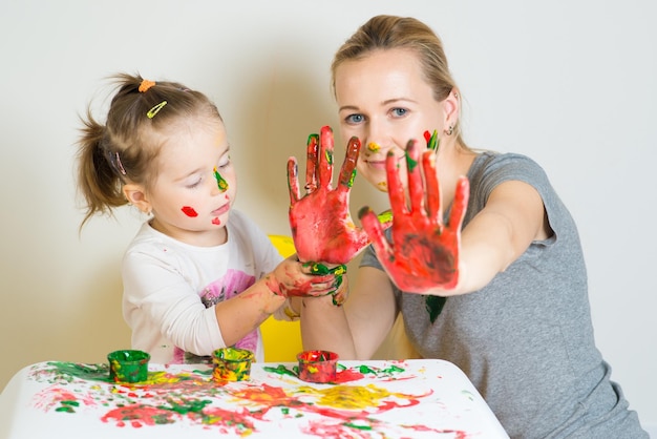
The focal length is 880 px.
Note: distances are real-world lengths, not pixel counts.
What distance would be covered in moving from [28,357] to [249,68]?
0.88 m

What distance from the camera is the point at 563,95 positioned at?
207 centimetres

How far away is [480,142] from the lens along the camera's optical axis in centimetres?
207

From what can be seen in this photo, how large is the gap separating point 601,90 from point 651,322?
1.91ft

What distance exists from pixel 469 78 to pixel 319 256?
84 centimetres

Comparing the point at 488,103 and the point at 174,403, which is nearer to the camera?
the point at 174,403

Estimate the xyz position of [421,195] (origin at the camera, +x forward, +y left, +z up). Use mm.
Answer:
(1002, -106, 27)

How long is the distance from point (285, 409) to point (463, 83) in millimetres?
1168

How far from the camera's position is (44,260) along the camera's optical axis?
6.85 ft

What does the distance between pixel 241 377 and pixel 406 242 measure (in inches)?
13.8

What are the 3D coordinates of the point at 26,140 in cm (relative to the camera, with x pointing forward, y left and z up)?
(202, 69, 18)

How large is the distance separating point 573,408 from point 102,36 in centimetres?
129

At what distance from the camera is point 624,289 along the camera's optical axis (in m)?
2.14

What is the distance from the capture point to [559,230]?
149cm

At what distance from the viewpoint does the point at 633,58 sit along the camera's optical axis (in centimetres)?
206

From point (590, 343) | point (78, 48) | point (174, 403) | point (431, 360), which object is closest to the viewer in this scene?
point (174, 403)

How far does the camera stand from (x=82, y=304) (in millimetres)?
2125

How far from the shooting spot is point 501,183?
140 cm

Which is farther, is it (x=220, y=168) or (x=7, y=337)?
(x=7, y=337)

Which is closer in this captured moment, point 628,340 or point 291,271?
point 291,271

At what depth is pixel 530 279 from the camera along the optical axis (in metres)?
1.52

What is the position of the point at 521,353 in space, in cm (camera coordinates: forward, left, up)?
(153, -33, -23)

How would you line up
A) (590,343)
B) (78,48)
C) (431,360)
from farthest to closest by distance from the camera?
(78,48) > (590,343) > (431,360)
